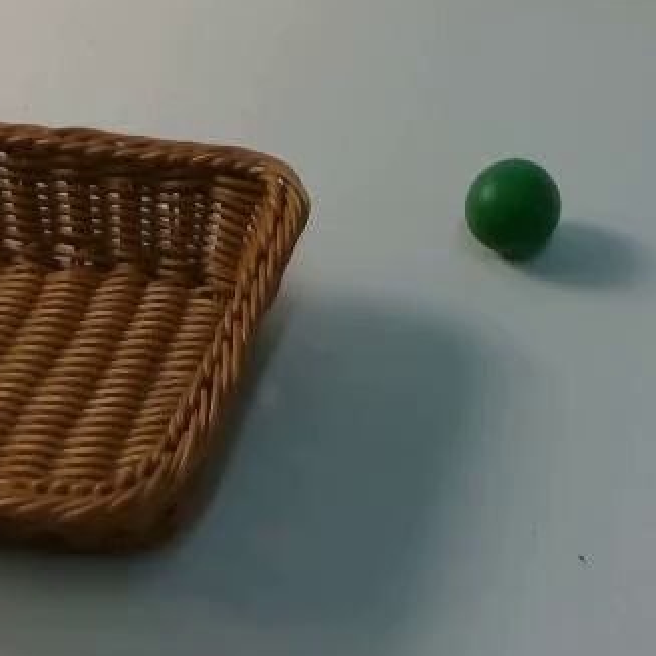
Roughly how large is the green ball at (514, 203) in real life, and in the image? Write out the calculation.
Real span ≈ 4.2 cm
Endpoints: (487, 246), (539, 167)
Span in the image = √((539 - 487)² + (246 - 167)²) = 95 px
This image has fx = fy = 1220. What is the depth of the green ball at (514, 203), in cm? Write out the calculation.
Depth = focal length × real span / span in the image = 1220 × 4.2 / 95 = 53.9 cm
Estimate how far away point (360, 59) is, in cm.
68.8
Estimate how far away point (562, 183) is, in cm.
60.6
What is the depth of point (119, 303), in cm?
54.7
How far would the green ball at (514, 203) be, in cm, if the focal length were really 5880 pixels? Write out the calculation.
Depth = focal length × real span / span in the image = 5880 × 4.2 / 95 = 260.0 cm
